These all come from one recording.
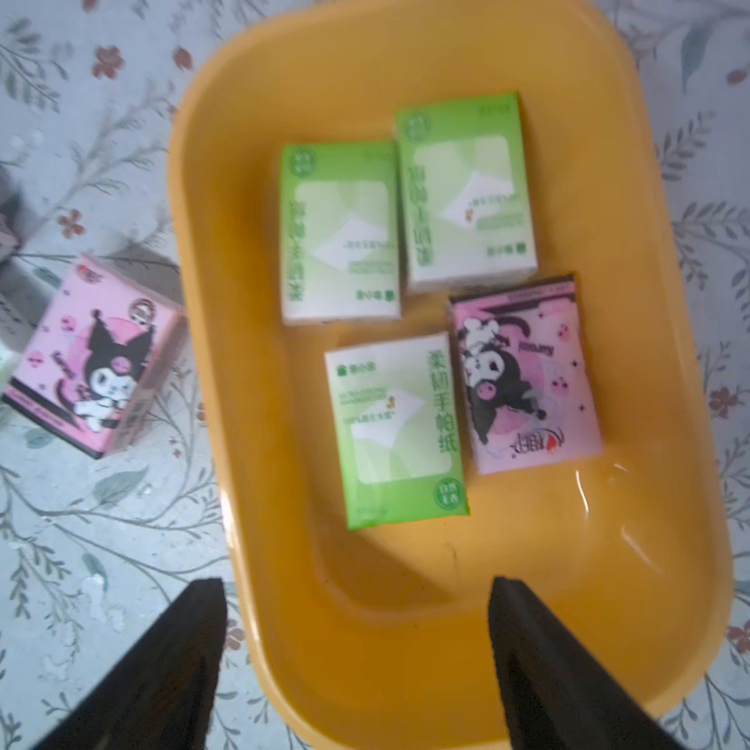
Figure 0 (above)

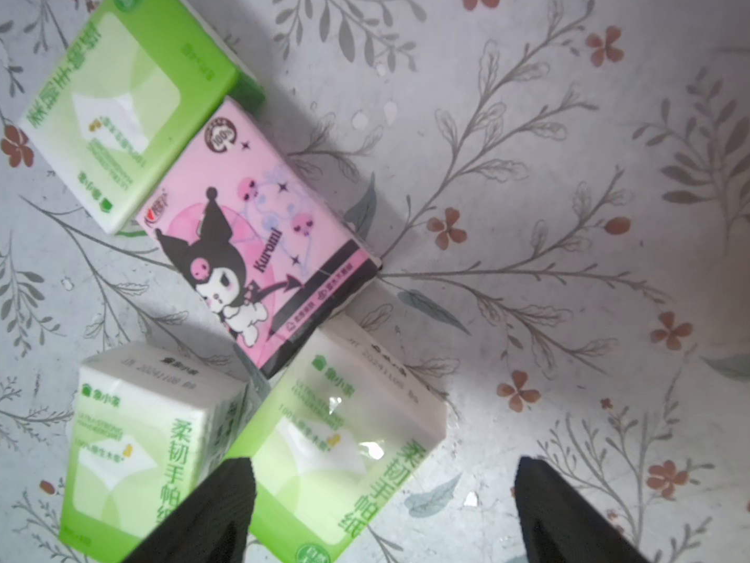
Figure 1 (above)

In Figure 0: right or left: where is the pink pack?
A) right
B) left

A)

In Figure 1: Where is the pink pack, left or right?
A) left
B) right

A)

